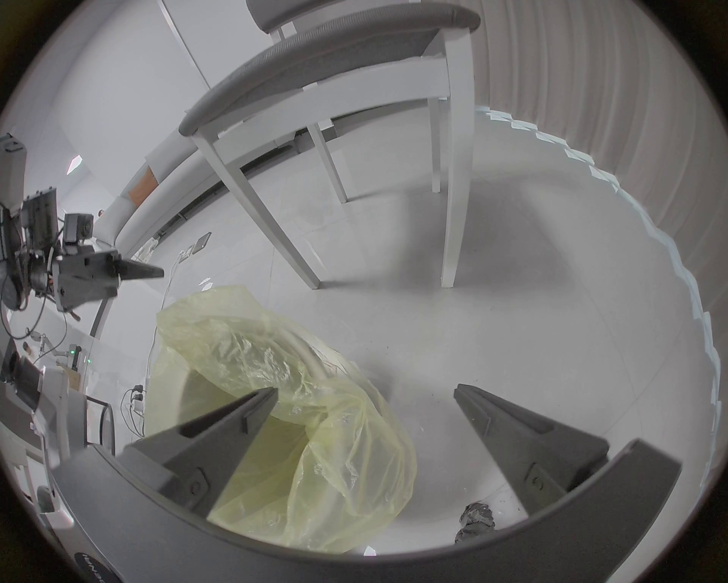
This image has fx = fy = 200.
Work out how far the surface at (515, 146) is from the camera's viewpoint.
660 mm
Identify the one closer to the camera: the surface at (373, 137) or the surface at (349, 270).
the surface at (349, 270)
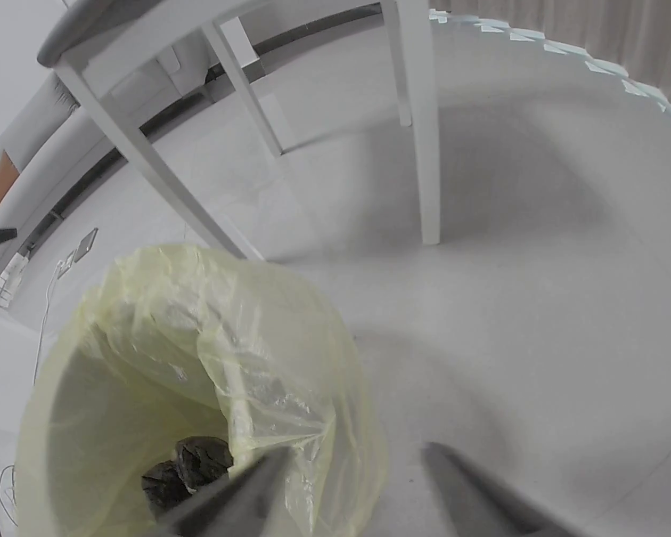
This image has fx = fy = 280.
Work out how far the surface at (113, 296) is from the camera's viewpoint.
152 mm
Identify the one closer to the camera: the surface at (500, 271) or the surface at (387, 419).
the surface at (387, 419)
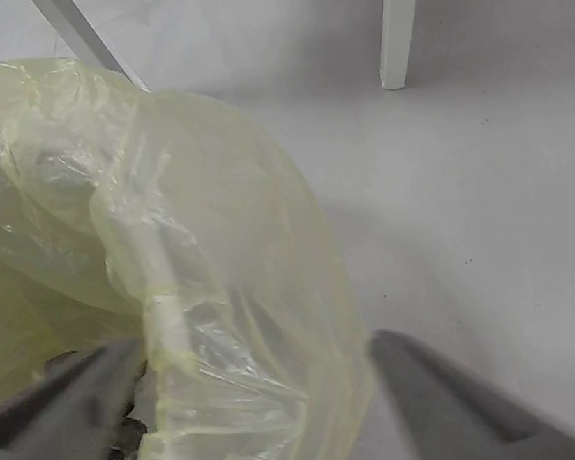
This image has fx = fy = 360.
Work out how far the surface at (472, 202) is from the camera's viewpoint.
331 mm
